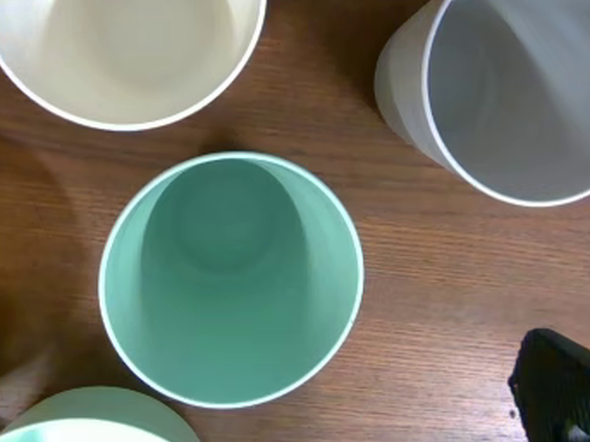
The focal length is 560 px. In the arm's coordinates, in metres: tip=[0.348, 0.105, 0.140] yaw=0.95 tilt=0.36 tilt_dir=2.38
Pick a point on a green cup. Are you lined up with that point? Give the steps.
Green cup: at (231, 267)
Spot straight below the gripper: (233, 210)
Gap right in the picture ≈ -0.001 m
Gap up in the picture ≈ -0.026 m
Picture right, in the arm's axes = (cos(yaw), sin(yaw)) = (cos(0.95), sin(0.95)) = (0.582, 0.813)
Picture up, in the arm's axes = (-sin(yaw), cos(yaw)) = (-0.813, 0.582)
Move = gap right × picture right + gap up × picture up = -0.001 × (0.582, 0.813) + (-0.026) × (-0.813, 0.582) = (0.021, -0.016) m
Target = tip + move = (0.348, 0.105) + (0.021, -0.016) = (0.369, 0.089) m
Distance to move = √(0.021² + (-0.016)²) = 0.026 m
Lined up (within 0.02 m)? 0.026 ≥ 0.02, so no
